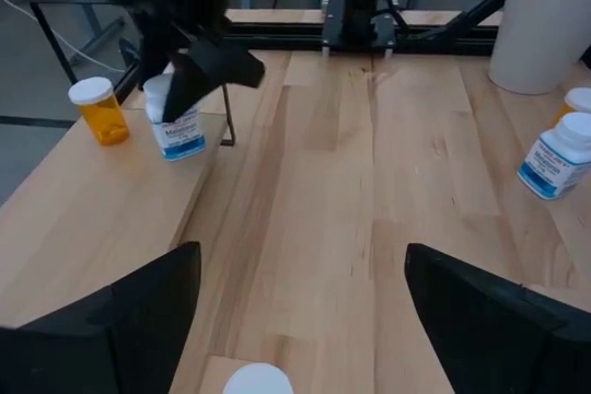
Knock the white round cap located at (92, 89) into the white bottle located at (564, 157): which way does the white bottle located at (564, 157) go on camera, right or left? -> right
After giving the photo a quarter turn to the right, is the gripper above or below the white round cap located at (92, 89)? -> below
